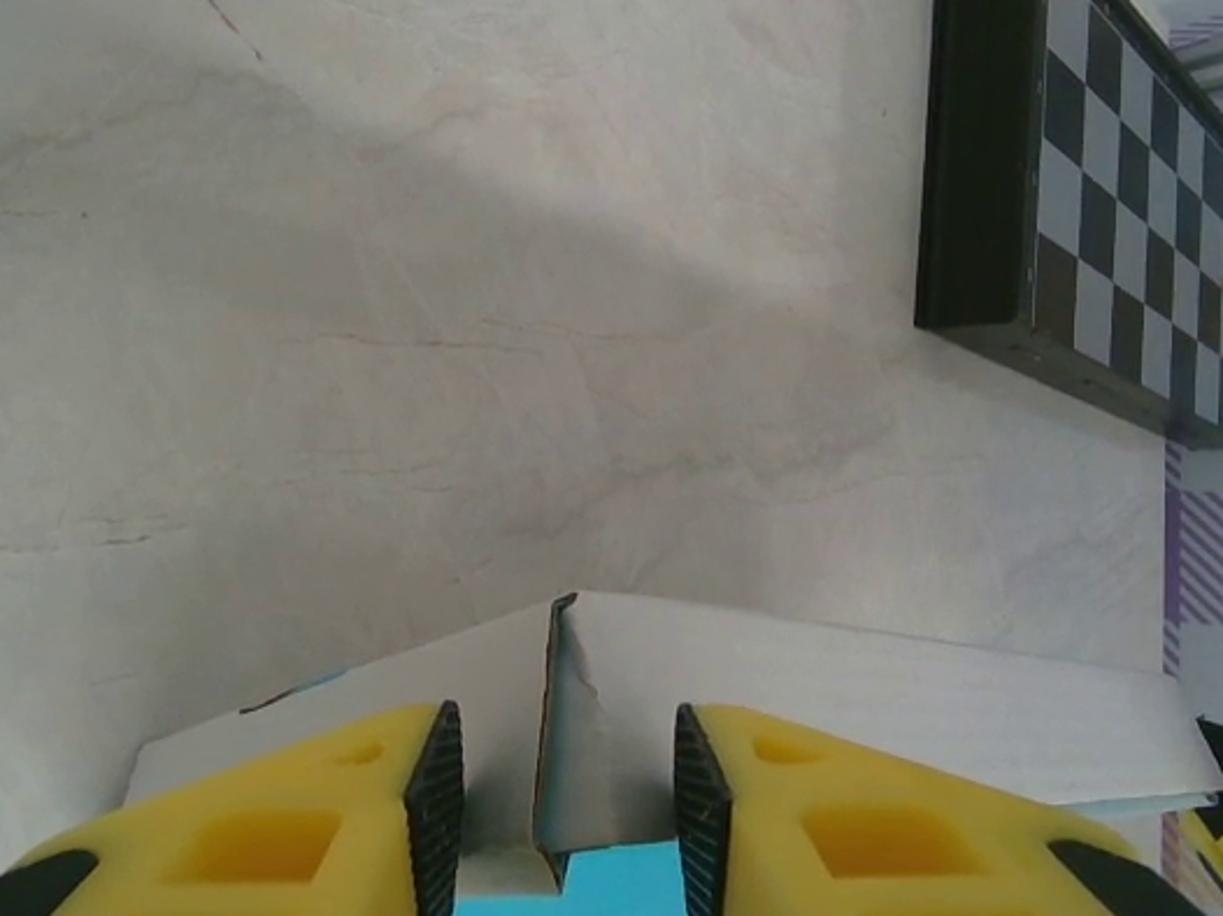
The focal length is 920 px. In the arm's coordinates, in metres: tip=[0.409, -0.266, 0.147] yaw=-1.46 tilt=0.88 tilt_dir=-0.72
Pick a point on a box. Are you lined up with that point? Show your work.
Box: at (568, 684)
Going straight down, the gripper lands at: (558, 750)
Error right in the image ≈ 0.005 m
Error up in the image ≈ 0.006 m
Image right, in the arm's axes = (cos(yaw), sin(yaw)) = (cos(-1.46), sin(-1.46)) = (0.111, -0.994)
Image up, in the arm's axes = (-sin(yaw), cos(yaw)) = (0.994, 0.111)
Move = error right · image right + error up · image up = 0.005 · (0.111, -0.994) + 0.006 · (0.994, 0.111) = (0.007, -0.004) m
Target = tip + move = (0.409, -0.266) + (0.007, -0.004) = (0.416, -0.270) m
Distance to move = √(0.007² + (-0.004)²) = 0.008 m
Lined up (within 0.02 m)? 0.008 < 0.02, so yes
